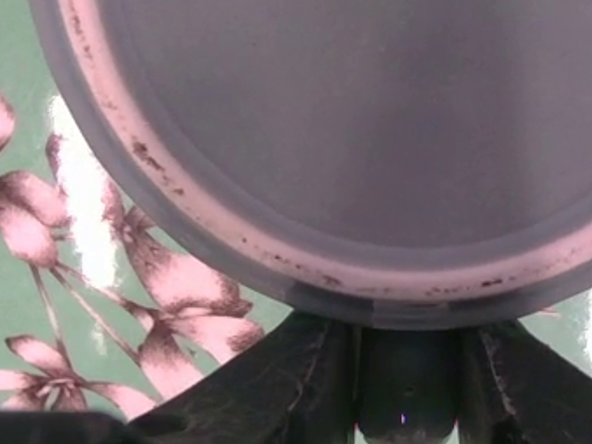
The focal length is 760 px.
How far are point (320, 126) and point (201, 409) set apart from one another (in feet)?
0.13

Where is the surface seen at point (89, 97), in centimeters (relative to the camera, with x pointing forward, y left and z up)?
(10.4, 2.6, 1.7)

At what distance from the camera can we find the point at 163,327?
208 millimetres

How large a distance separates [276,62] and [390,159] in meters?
0.02

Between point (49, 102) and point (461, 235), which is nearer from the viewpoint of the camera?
point (461, 235)

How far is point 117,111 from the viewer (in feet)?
0.34

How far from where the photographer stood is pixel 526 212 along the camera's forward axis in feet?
0.33

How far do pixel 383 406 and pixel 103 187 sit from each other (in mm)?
108

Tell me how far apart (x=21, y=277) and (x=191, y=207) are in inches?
4.69

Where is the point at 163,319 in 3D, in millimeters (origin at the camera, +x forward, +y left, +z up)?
(207, 34, -25)

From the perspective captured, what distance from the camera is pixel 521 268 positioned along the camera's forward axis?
0.327 feet

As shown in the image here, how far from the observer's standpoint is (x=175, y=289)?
20.4 cm

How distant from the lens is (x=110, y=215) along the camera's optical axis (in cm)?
20.0

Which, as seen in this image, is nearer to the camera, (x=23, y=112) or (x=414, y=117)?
(x=414, y=117)

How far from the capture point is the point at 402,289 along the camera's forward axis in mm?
103

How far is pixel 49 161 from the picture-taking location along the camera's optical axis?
19.8 centimetres

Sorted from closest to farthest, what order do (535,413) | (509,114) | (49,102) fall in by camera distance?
(535,413) → (509,114) → (49,102)

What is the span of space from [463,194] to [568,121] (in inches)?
0.67

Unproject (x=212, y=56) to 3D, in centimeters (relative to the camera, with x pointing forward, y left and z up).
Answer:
(10.1, 1.1, 2.2)

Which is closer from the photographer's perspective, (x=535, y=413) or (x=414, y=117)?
(x=535, y=413)

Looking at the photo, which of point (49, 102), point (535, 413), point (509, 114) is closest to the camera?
point (535, 413)

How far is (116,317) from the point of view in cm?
20.9

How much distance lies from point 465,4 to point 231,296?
124 mm
